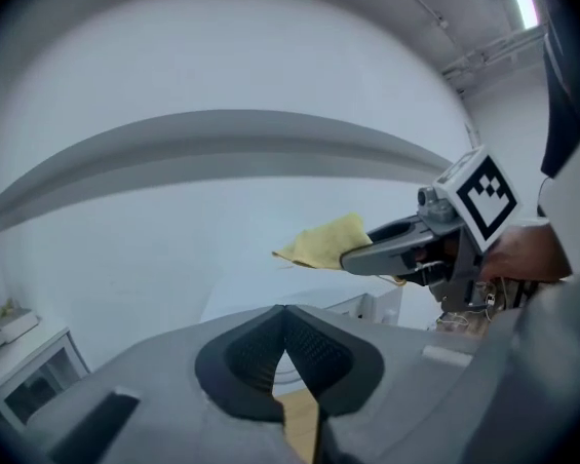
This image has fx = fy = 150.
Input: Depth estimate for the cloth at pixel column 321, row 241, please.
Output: 7.2 in
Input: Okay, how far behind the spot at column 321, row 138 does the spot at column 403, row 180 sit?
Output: 8.9 in
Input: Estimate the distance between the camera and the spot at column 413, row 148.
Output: 25.6 in
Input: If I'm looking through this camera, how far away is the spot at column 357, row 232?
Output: 6.6 in
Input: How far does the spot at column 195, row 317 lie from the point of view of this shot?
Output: 19.2 in
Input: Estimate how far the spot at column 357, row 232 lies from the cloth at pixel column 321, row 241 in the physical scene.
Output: 1.7 in
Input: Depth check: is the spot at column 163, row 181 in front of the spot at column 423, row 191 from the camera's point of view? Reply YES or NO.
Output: NO
